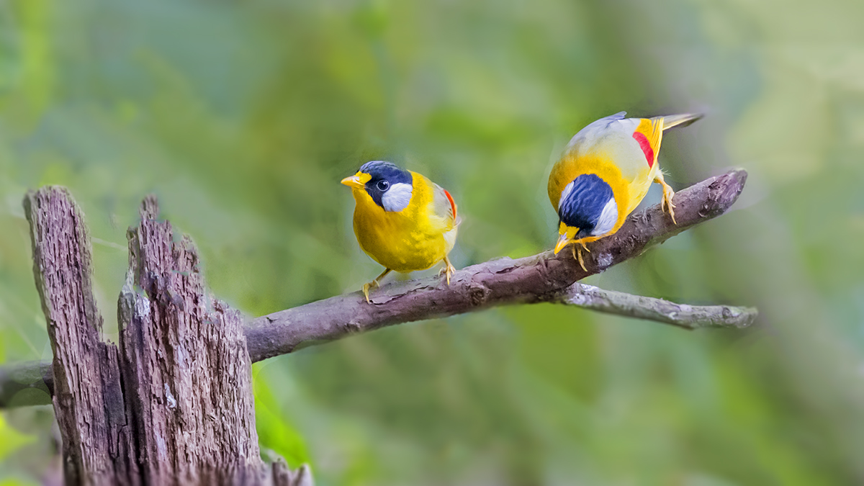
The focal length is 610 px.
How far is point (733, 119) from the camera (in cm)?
39.3
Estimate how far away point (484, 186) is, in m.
0.387
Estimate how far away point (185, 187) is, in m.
0.369
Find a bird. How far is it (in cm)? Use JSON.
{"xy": [608, 176], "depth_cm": 32.2}
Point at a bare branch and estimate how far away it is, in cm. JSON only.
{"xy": [488, 280], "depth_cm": 35.6}
